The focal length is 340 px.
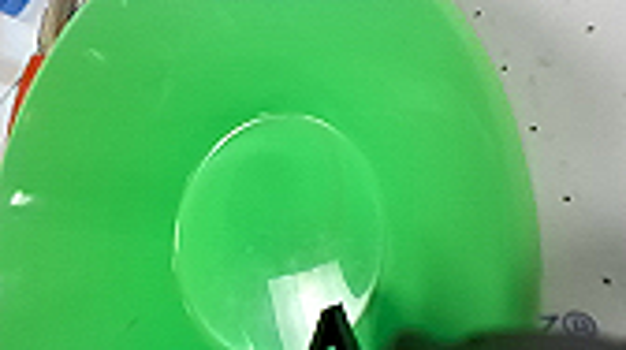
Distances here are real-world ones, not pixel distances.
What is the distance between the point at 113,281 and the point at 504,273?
0.195m

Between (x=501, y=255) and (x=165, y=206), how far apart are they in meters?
0.181

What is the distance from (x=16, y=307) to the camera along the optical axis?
175 millimetres

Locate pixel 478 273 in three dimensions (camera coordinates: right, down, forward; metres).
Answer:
(0.040, 0.024, 0.081)

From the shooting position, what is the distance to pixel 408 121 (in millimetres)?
106

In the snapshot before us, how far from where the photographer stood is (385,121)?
118 mm

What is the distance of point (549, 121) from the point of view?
0.108 meters

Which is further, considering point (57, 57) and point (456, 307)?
point (57, 57)

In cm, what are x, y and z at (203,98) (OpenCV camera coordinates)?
(-6.0, -4.2, 18.4)

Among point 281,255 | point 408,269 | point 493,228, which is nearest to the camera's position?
point 493,228

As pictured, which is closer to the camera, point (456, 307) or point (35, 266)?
point (456, 307)

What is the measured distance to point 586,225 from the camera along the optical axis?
9.9 cm

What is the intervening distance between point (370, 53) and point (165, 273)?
0.549 feet

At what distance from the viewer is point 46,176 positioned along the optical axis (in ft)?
0.605

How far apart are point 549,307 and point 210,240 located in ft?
0.516

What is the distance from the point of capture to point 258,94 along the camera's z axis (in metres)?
0.177

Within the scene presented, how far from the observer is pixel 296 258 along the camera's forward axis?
6.34 inches

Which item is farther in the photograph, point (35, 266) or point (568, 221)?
point (35, 266)

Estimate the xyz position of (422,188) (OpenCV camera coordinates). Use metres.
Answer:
(0.035, 0.004, 0.107)

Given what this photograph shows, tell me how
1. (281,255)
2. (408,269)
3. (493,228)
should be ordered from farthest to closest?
(281,255) > (408,269) > (493,228)

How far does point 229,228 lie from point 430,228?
117 mm

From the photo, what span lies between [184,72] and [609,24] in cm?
17.6

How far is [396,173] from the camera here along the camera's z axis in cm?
12.1
